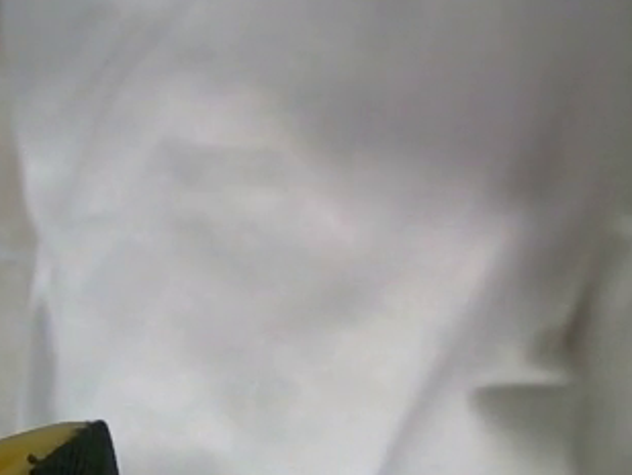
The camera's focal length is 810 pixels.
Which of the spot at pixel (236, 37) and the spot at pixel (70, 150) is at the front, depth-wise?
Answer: the spot at pixel (236, 37)
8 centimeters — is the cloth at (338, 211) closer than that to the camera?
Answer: nope
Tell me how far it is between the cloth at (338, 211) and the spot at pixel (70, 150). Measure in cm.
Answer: approximately 7.5 centimeters
